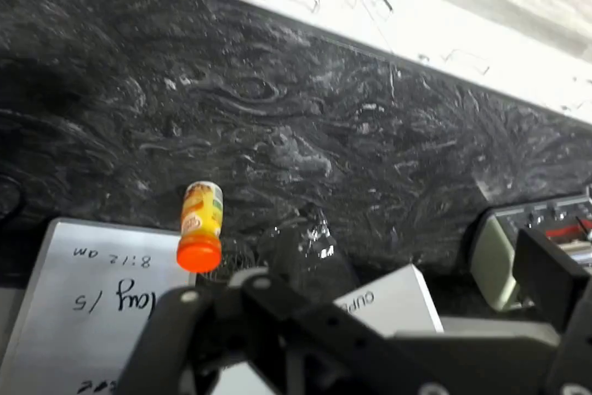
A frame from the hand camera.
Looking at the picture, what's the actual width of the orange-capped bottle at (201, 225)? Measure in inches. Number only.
2.8

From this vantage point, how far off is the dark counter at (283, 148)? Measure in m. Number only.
0.750

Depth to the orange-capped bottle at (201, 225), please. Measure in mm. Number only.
715

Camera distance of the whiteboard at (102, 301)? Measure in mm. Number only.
746

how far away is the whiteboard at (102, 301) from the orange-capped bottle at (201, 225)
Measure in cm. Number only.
24.4

